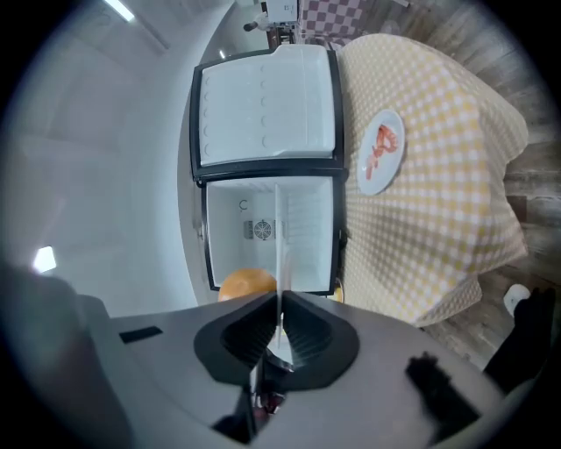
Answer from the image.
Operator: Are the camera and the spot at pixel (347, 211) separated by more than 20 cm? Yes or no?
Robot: Yes
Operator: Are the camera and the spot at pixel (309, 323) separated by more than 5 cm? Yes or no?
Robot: Yes
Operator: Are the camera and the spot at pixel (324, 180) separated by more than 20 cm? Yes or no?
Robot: Yes
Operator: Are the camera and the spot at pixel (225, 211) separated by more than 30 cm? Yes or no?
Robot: Yes
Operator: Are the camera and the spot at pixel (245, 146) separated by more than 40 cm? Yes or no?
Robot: No
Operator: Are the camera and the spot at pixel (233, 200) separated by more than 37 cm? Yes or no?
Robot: Yes
